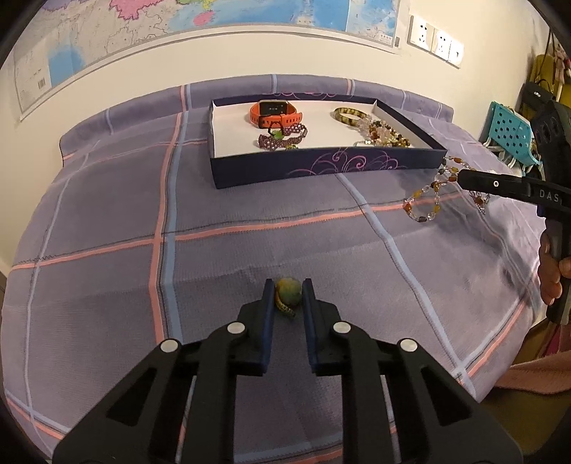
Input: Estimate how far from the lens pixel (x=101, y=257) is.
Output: About 128 millimetres from the camera.
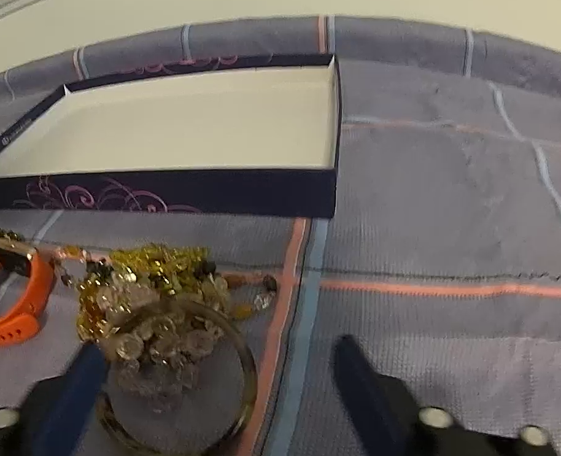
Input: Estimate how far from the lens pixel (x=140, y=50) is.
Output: About 421 millimetres from the camera.
